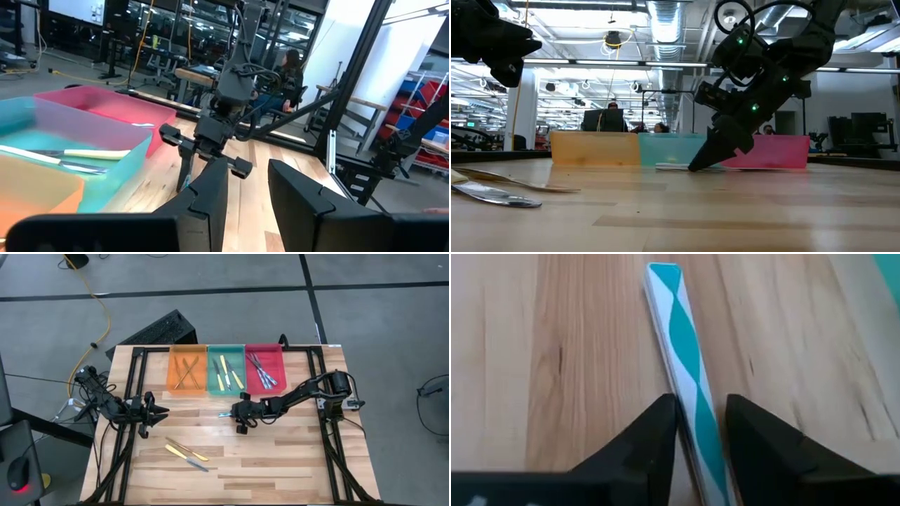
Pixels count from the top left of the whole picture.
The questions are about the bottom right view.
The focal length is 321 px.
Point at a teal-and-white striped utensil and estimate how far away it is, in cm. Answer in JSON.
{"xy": [681, 352], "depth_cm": 10.6}
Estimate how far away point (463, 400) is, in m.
0.10
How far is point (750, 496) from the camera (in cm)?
8.2
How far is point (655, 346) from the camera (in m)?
0.12
